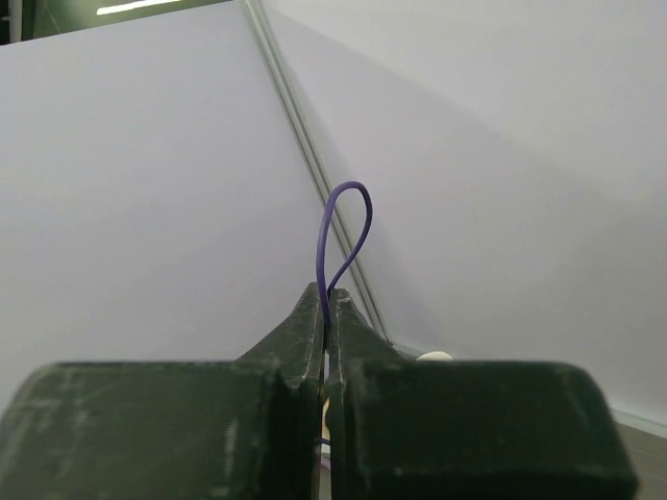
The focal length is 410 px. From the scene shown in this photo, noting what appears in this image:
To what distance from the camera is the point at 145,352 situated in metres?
0.780

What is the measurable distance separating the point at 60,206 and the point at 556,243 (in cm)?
82.2

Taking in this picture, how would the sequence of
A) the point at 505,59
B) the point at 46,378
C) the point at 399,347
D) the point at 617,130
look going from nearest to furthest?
the point at 46,378, the point at 617,130, the point at 505,59, the point at 399,347

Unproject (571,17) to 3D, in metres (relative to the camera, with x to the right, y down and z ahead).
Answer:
(0.290, -0.285, 0.495)

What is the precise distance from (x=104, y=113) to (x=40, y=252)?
265 millimetres

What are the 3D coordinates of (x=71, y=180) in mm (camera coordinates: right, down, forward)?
(-453, -118, 694)

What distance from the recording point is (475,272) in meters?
0.805

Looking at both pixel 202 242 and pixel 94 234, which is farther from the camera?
pixel 202 242

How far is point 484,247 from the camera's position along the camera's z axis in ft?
2.492

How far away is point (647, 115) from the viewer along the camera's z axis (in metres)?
0.486

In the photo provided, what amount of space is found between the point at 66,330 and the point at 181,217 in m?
0.283

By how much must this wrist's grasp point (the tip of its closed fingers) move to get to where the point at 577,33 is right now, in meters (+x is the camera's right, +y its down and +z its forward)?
(0.302, -0.284, 0.348)

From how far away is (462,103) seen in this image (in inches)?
25.69

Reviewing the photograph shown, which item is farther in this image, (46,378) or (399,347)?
(399,347)

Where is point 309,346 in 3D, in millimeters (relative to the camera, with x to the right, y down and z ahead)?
(-6, 21, 89)

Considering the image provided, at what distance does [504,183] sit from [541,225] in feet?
0.291

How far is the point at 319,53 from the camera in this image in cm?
82.5

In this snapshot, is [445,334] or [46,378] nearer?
[46,378]

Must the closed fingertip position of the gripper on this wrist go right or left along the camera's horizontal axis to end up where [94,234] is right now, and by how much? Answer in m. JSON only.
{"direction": "left", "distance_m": 0.425}

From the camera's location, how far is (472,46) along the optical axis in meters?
0.597

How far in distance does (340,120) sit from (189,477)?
893mm

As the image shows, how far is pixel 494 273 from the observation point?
770 millimetres

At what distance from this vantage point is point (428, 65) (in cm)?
66.1

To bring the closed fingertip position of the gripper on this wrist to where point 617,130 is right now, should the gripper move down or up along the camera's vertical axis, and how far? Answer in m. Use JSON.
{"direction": "up", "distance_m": 0.170}

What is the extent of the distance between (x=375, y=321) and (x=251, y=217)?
18.33 inches

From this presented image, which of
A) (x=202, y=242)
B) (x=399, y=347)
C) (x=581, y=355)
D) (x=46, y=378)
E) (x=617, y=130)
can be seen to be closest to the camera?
(x=46, y=378)

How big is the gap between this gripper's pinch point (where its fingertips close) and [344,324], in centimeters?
4.7
